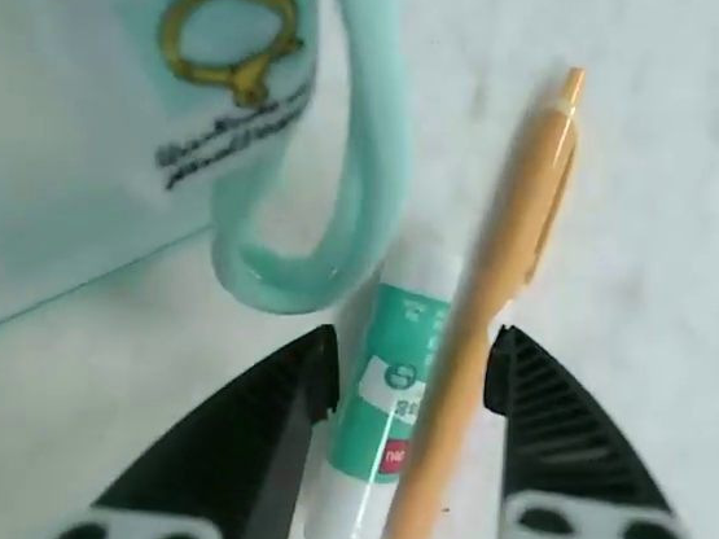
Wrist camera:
Measured from the camera, the spot at pixel (x=663, y=1) is 16.4 cm away.
Along the camera's viewing axis, the counter at pixel (x=669, y=145) is 16.6 cm out.
The spot at pixel (x=578, y=494) sits 8.8 cm from the camera.
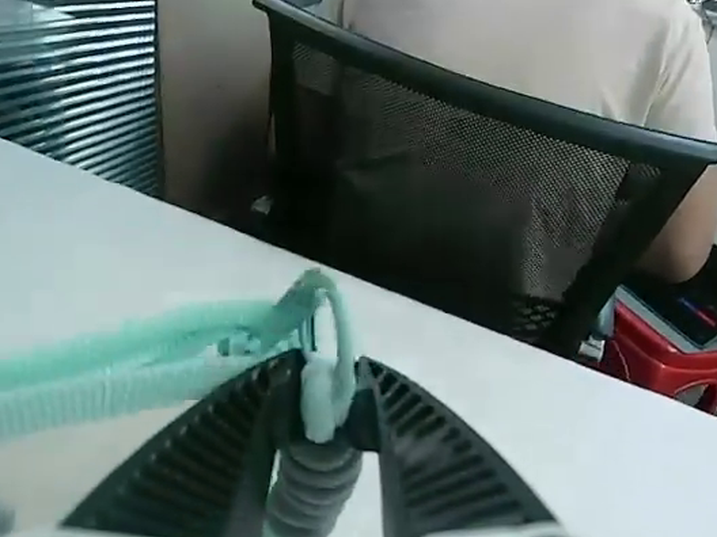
Measured from the camera, the spot at pixel (x=15, y=79) is 90.0 cm away.
Along the camera's viewing axis, the spot at pixel (x=82, y=254) is 48.1 cm out.
The spot at pixel (x=596, y=29) sits 69.5 cm from the camera.
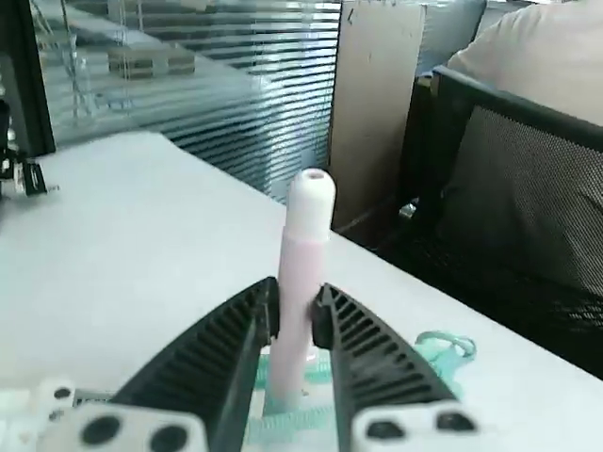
Measured from the camera, the spot at pixel (x=286, y=50) is 99.3 cm away.
Along the camera's viewing axis, the pen at pixel (x=305, y=235) is 13.1 cm out.
The spot at pixel (x=129, y=201) sits 56.4 cm from the camera.
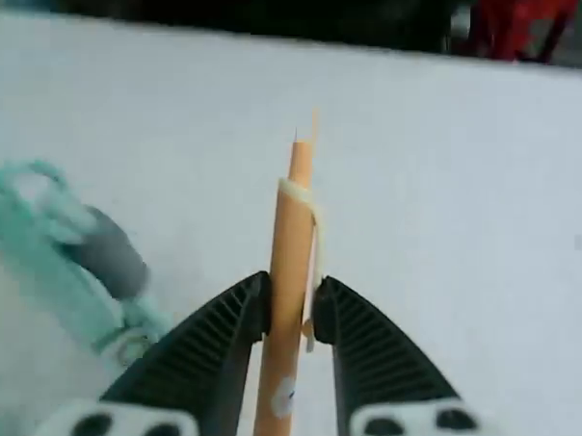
Measured from the camera, the pen at pixel (x=288, y=238) is 13.2 cm away.
Along the camera's viewing axis, the spot at pixel (x=502, y=147) is 35.8 cm out.
The spot at pixel (x=69, y=413) sits 7.7 cm from the camera.
